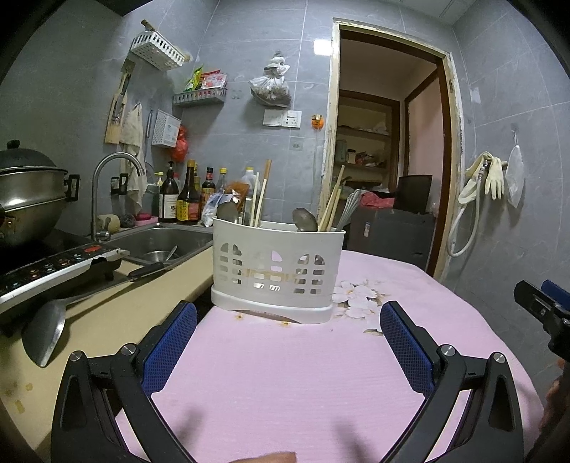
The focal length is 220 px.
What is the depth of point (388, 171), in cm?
206.5
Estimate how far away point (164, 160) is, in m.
0.893
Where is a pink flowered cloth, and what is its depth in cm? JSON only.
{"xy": [252, 386], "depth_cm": 17.0}
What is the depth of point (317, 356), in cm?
22.1
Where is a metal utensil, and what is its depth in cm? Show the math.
Location: (305, 222)
Endpoints: (293, 219), (316, 219)
Size in pixels = 316 - 293 = 23 px
True size ~ 3.4 cm
Distance = focal length * true size / size in pixels = 220 * 3.4 / 23 = 32.5 cm
